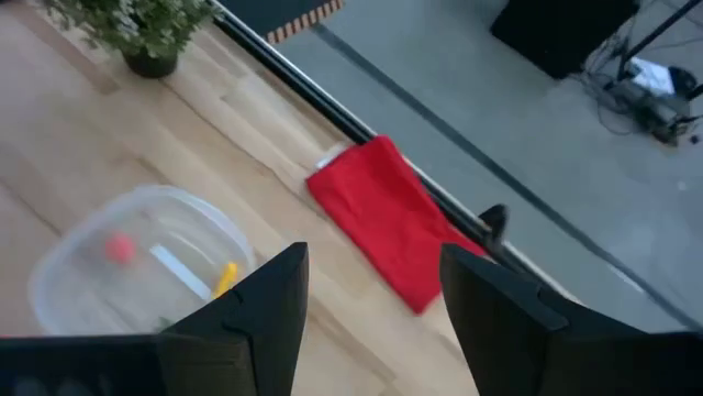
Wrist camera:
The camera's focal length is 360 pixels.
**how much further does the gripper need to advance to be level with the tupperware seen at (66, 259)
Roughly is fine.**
Something like 22 cm.

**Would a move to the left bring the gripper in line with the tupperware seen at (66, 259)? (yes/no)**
yes

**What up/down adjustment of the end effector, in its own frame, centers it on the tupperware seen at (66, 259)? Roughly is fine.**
Shift 13 cm down.

